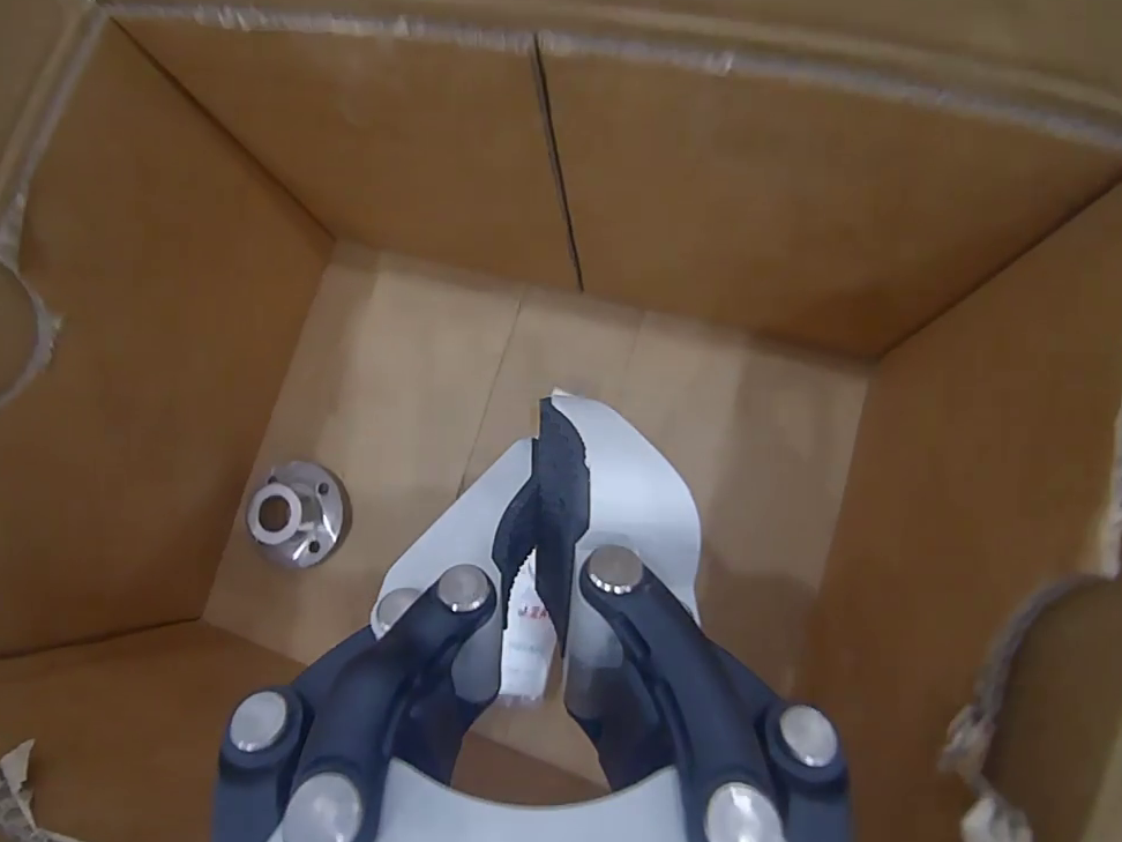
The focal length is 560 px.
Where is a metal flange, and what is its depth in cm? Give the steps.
Pixel: (294, 514)
Endpoints: (267, 549), (335, 476)
Apparent size = sqrt((335 - 267)^2 + (549 - 476)^2) = 100 px
Real size ≈ 4.7 cm
Depth = focal length * real size / apparent size = 560 * 4.7 / 100 = 26.3 cm
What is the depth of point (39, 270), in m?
0.17
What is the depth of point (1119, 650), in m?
0.09
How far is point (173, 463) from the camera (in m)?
0.25
